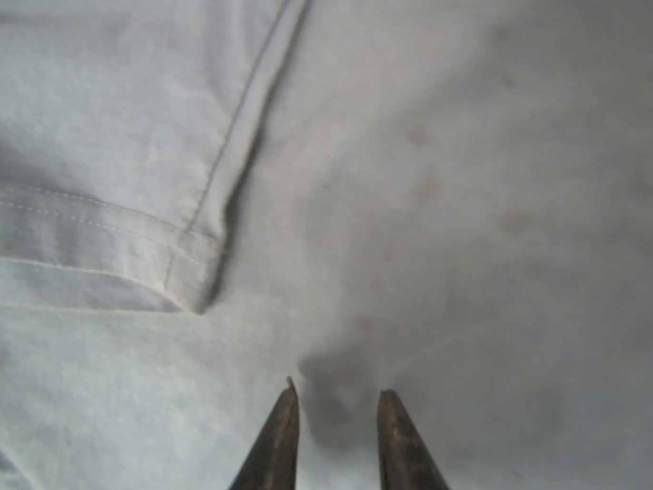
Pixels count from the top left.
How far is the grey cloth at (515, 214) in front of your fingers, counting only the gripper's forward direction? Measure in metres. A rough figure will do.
The grey cloth at (515, 214): 0.02 m.
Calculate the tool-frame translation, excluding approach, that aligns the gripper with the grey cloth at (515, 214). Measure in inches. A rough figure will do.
Move 2 in to the right and 2 in up.
